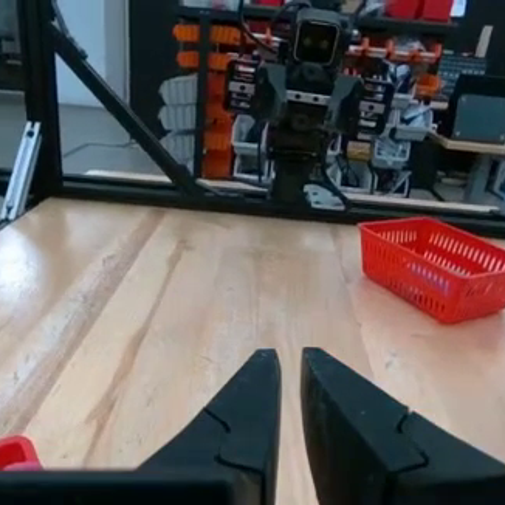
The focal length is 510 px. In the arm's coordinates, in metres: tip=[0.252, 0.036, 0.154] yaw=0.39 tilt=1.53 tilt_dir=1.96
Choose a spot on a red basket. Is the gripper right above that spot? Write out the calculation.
Red basket: at (451, 273)
Where the gripper would land: below the image
Gap right in the image ≈ 0.186 m
Gap up in the image ≈ 0.328 m
Image right, in the arm's axes = (cos(yaw), sin(yaw)) = (cos(0.39), sin(0.39)) = (0.925, 0.380)
Image up, in the arm's axes = (-sin(yaw), cos(yaw)) = (-0.380, 0.925)
Move = gap right × image right + gap up × image up = 0.186 × (0.925, 0.380) + 0.328 × (-0.380, 0.925) = (0.047, 0.374) m
Goal = tip + move = (0.252, 0.036) + (0.047, 0.374) = (0.299, 0.410) m
Distance to move = √(0.047² + 0.374²) = 0.377 m
Lined up (within 0.02 m)? 0.377 ≥ 0.02, so no
